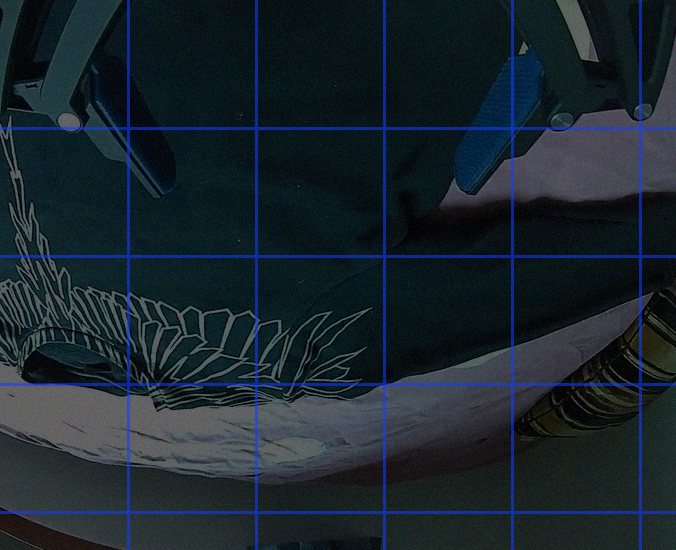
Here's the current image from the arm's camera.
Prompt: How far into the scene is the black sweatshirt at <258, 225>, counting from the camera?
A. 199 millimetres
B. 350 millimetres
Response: A

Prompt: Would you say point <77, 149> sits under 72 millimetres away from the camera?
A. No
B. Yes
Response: A

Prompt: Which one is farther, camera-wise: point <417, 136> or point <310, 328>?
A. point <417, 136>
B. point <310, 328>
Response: B

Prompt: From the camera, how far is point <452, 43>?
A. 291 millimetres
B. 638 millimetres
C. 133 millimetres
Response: C

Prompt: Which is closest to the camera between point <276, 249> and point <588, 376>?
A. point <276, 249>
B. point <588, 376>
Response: A

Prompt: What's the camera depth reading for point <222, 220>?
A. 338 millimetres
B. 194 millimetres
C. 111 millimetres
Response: B

